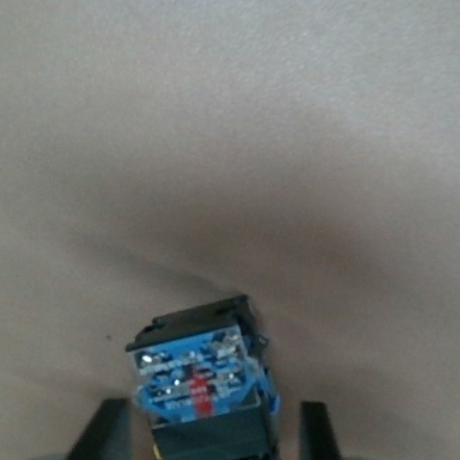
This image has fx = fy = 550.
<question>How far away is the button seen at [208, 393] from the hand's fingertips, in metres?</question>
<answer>0.030 metres</answer>
